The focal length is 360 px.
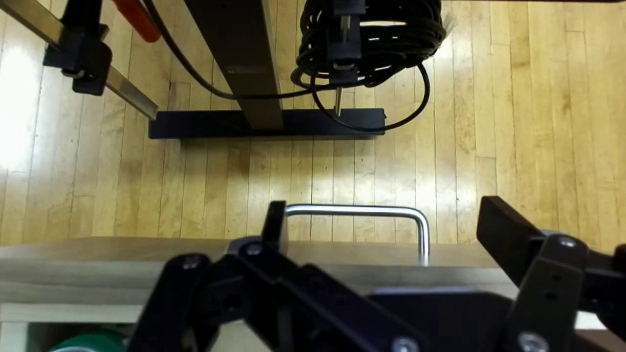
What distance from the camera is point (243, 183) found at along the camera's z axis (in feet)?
3.207

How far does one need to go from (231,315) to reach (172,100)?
39.33 inches

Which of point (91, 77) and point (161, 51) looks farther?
point (161, 51)

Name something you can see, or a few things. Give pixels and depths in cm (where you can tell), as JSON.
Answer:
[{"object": "green can", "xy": [93, 343]}, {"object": "stand", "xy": [266, 124], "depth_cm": 85.5}]

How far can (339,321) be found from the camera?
7.6 cm

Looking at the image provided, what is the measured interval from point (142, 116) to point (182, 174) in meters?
0.200

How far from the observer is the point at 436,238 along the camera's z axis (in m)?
0.978

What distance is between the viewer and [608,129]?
1046 mm

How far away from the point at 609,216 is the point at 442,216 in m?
0.480

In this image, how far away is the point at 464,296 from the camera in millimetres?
92

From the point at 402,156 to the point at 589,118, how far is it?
0.571 meters

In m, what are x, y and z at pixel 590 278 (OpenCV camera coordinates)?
(0.083, 0.032, 0.109)

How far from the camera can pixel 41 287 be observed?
176 mm

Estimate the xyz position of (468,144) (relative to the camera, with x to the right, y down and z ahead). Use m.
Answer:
(0.435, -0.077, 1.018)

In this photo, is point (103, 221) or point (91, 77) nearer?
point (91, 77)

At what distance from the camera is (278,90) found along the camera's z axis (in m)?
0.645

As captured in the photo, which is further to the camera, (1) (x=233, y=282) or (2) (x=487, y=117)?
(2) (x=487, y=117)

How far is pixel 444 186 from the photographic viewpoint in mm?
999
